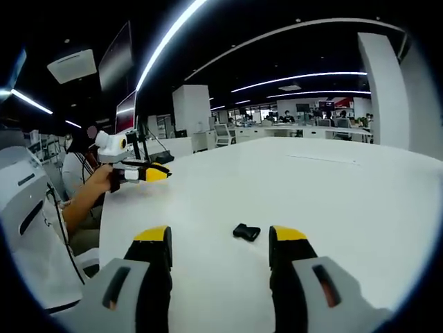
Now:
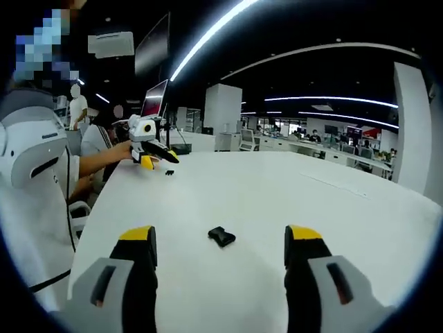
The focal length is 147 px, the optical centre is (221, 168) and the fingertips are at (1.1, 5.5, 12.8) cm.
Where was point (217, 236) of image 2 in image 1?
[244, 233]
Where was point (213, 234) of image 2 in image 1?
[238, 232]
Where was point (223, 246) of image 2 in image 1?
[253, 241]
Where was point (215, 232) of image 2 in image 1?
[239, 230]
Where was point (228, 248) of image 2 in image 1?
[257, 241]
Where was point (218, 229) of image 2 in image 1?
[240, 227]
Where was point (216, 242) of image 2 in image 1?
[244, 239]
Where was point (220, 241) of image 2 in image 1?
[248, 237]
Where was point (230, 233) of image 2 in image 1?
[253, 227]
